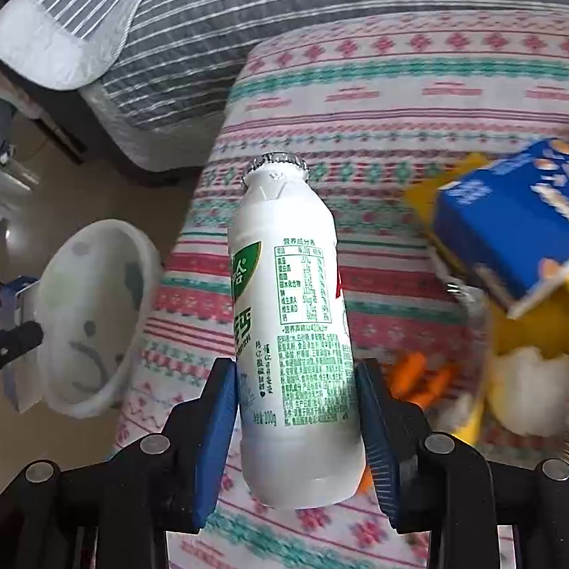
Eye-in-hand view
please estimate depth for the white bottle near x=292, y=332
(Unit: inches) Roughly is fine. 4
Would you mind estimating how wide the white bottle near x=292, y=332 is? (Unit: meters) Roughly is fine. 0.03
